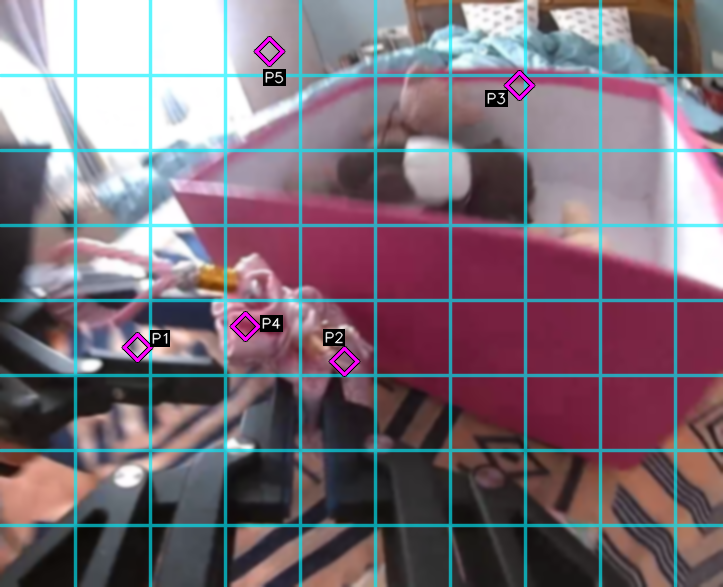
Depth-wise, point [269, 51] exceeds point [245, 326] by 81.8 inches.
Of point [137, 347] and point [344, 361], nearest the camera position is point [344, 361].
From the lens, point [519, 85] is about 9.0 inches away.
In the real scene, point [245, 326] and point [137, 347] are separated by 8.1 inches, point to point.
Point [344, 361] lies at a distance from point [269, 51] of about 112.0 inches.
